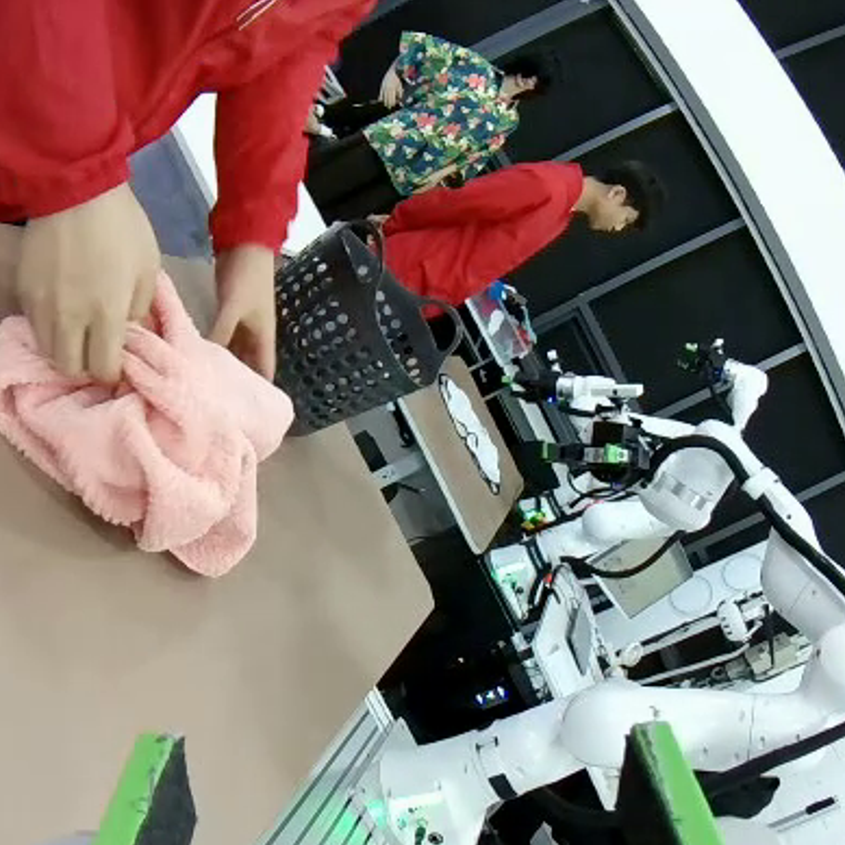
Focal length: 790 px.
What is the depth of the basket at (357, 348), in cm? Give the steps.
Physical size ≈ 21.0 cm
Opposite edges: (319, 240), (386, 401)
Apparent size = √((386 − 319)² + (401 − 240)²) = 174 px
Distance = focal length × physical size ÷ apparent size = 790 × 21.0 ÷ 174 = 95.3 cm
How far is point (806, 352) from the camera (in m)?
4.337
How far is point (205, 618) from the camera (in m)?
0.678
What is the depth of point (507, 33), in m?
4.153
